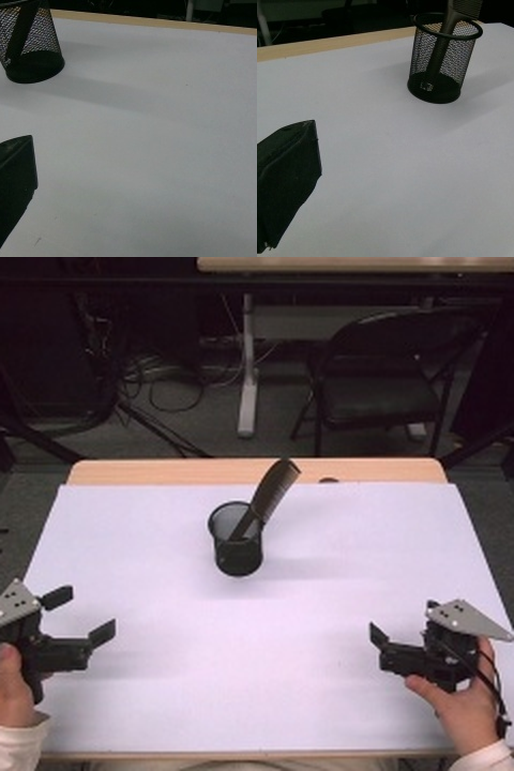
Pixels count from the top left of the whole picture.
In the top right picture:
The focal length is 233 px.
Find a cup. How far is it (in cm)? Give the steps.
Location: (443, 59)
Opposite edges: (412, 51), (467, 66)
Apparent size = √((467 - 412)² + (66 - 51)²) = 57 px
Real size ≈ 7.5 cm
Distance from the camera = focal length · real size / apparent size = 233 · 7.5 / 57 = 30.7 cm
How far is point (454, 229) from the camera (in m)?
0.199
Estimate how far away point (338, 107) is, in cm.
29.7
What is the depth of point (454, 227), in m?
0.201
